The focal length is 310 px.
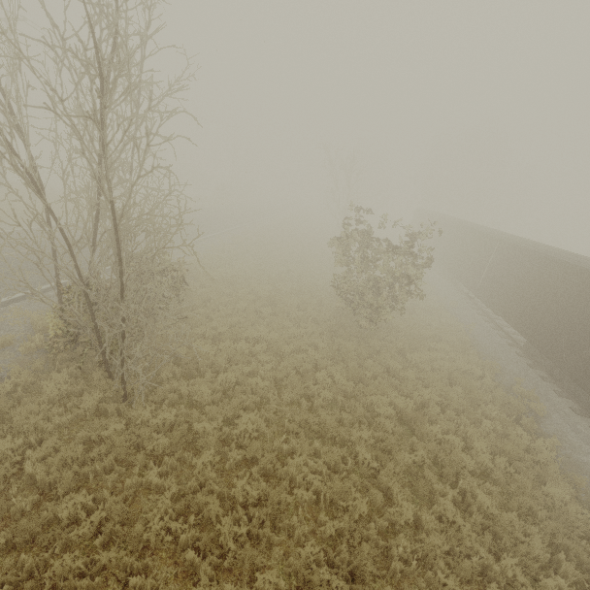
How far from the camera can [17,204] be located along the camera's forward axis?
22298 millimetres

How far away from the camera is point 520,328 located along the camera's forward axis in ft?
48.4

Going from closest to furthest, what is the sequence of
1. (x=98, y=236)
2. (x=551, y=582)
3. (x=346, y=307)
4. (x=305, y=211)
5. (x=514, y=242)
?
(x=551, y=582) < (x=346, y=307) < (x=514, y=242) < (x=98, y=236) < (x=305, y=211)

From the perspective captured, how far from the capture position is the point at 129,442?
23.4ft

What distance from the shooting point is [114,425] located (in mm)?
6834

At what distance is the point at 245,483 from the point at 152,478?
1911 mm

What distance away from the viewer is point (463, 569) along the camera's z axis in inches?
233

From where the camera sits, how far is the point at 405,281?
13.1 m

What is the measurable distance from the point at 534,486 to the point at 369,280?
860cm

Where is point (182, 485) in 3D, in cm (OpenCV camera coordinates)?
(-230, 391, 627)

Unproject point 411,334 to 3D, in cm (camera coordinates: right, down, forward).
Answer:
(596, 201, 1593)

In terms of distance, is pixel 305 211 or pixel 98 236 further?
pixel 305 211

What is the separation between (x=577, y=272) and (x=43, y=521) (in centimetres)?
1757

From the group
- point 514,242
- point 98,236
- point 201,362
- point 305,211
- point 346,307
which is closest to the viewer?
point 201,362

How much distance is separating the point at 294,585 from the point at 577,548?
6159mm

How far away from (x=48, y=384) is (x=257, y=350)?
6.15 metres

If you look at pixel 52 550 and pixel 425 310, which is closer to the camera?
pixel 52 550

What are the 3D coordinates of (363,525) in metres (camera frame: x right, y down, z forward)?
(1.43, 4.82, 6.44)

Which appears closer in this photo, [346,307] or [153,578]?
[153,578]

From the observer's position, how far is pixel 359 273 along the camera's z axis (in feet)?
43.9

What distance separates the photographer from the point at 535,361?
1465 cm

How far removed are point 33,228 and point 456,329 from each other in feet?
84.1
